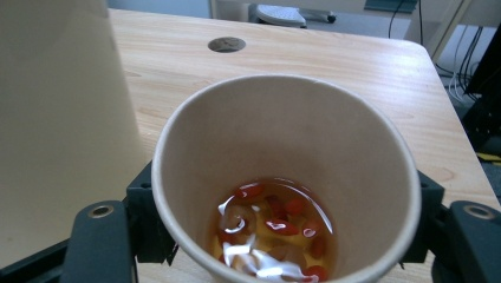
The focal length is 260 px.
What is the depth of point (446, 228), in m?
0.064
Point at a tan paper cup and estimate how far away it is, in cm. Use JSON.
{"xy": [266, 125], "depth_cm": 11.4}
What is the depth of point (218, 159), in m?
0.109
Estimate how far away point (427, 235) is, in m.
0.071
